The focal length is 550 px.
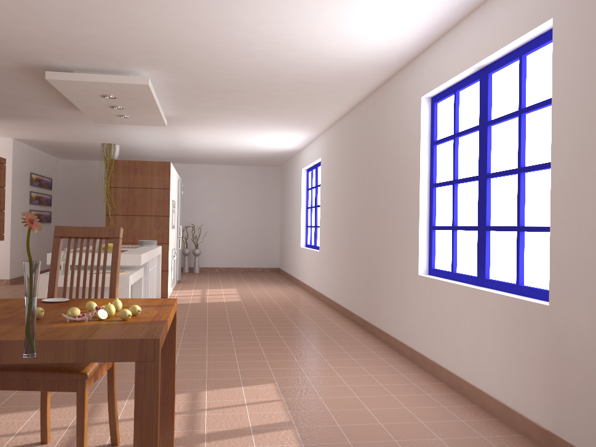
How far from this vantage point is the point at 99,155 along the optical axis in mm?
11315

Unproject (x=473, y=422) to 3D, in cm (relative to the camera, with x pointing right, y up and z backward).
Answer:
(98, -111, -307)

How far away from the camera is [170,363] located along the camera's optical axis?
2.45 metres

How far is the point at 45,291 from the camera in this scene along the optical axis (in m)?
4.39

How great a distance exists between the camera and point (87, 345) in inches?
62.1

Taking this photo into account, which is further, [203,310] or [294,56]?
[203,310]

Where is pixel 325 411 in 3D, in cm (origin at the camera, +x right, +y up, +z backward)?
(16, -110, -319)

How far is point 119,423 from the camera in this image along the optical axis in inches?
115

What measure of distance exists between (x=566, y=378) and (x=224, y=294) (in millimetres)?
6392

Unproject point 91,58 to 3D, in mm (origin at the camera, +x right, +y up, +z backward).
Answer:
(-1777, 1423, -4665)

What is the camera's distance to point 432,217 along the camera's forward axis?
4.37 metres

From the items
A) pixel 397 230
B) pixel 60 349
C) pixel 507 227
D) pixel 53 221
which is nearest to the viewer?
pixel 60 349

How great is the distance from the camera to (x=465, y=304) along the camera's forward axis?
358 centimetres

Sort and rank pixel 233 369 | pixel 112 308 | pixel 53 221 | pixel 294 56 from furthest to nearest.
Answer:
pixel 53 221 → pixel 294 56 → pixel 233 369 → pixel 112 308

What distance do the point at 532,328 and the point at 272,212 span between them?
406 inches

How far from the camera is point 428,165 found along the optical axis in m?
4.41

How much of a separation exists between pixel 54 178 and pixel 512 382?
11012mm

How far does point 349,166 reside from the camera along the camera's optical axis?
262 inches

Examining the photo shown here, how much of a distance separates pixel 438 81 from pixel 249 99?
2.62 metres

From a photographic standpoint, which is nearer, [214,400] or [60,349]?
[60,349]

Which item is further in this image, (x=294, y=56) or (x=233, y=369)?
(x=294, y=56)

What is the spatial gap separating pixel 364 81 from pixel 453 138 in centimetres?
156

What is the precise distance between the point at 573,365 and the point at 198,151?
28.9 ft
